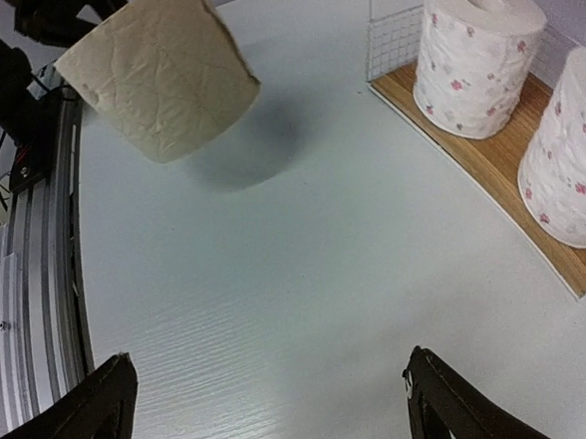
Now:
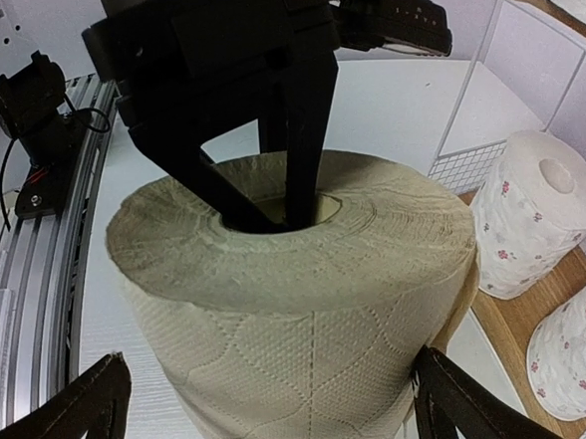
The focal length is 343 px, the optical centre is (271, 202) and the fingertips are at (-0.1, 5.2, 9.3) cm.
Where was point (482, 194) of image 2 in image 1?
[421, 39]
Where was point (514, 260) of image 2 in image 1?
[469, 87]
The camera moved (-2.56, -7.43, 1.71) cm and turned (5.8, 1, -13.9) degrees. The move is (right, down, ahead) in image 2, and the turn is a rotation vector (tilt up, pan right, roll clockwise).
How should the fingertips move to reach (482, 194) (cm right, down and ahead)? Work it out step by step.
Match in image 1: (421, 39)
Lens distortion: too large to triangulate
Depth: about 25.6 cm
Right of the camera: about 18.2 cm
Down from the camera: about -0.7 cm
From the fingertips = (right, down, depth) - fingertips = (18.2, -0.7, 25.6) - (-0.1, 5.2, 9.3) = (18.3, -5.9, 16.3) cm
Between the fingers? no
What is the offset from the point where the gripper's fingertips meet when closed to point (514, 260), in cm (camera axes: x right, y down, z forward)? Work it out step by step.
Match in image 1: (469, 87)
Lens distortion: too large to triangulate
Depth: about 22.4 cm
Right of the camera: about 19.5 cm
Down from the camera: about 4.6 cm
From the fingertips = (right, down, depth) - fingertips = (19.5, 4.6, 22.4) - (-0.1, 5.2, 9.3) = (19.6, -0.6, 13.1) cm
Between the fingers? no
